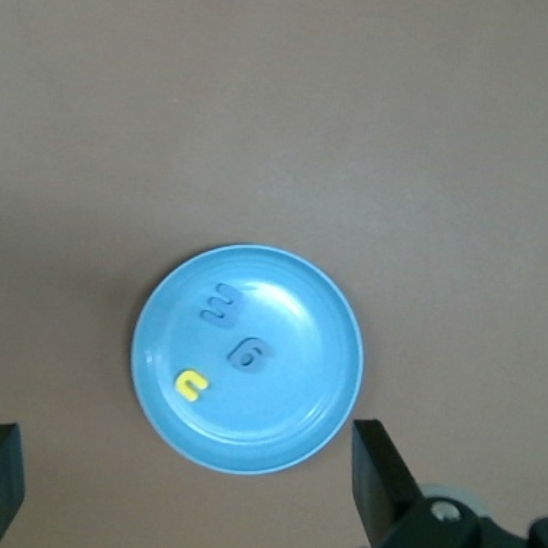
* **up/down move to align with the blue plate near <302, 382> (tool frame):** 117 mm down
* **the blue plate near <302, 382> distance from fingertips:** 350 mm
